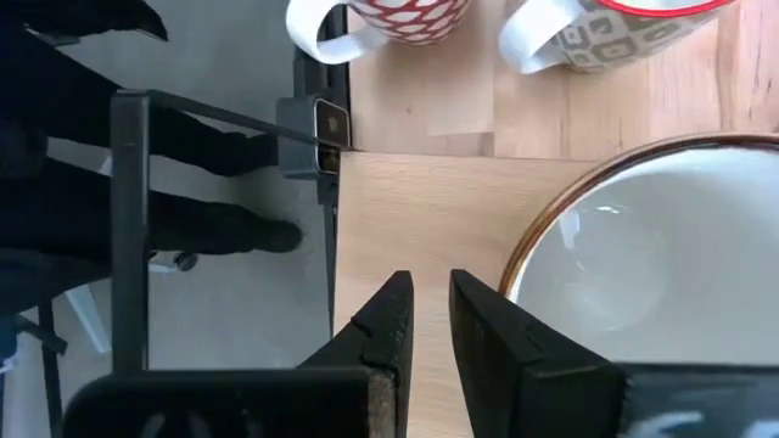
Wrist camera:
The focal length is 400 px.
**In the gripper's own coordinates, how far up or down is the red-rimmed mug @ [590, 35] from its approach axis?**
up by 7.0 cm

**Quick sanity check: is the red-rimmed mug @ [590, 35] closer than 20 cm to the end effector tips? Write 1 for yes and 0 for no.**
1

